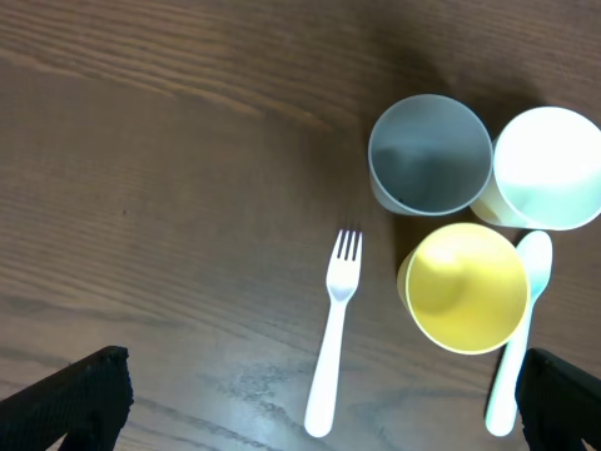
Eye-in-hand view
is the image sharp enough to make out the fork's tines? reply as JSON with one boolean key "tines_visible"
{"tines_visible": true}
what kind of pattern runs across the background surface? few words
streaky wood grain
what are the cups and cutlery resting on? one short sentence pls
They are on a dark brown wood-look surface.
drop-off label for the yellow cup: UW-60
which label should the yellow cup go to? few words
UW-60
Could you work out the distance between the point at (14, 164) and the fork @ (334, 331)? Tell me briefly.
As the crow flies, the point at (14, 164) to the fork @ (334, 331) is 30.2 centimeters.
